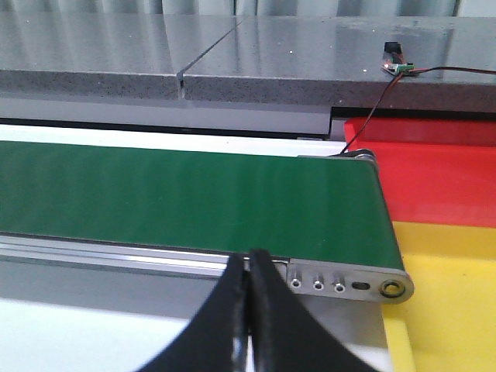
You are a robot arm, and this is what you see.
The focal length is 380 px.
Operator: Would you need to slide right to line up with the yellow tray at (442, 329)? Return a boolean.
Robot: true
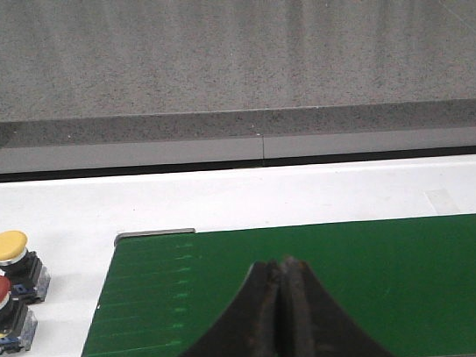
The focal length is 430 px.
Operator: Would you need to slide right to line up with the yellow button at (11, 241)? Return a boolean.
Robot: false
